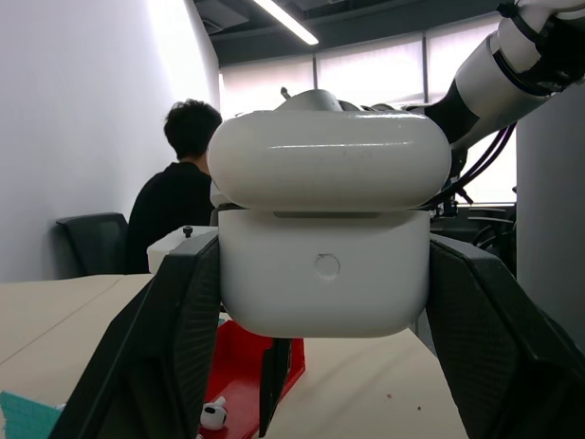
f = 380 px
Going straight from the surface at (339,201) to the glossy white pebble-shaped case near (324,233) covers 0.4in.
Straight-line distance, the surface at (213,246) to the surface at (310,133): 1.4in.
The photo places the surface at (213,246) at a depth of 3.4in.
In terms of distance to the camera, between the surface at (512,26) and the surface at (227,278) the larger belongs to the surface at (512,26).
The z-distance from the camera to the surface at (514,293) is 2.6in.
The segment joining the surface at (512,26) and the surface at (514,293) has a length of 11.9in.
Going straight from the surface at (227,278) to the surface at (471,82) covers 12.5in.
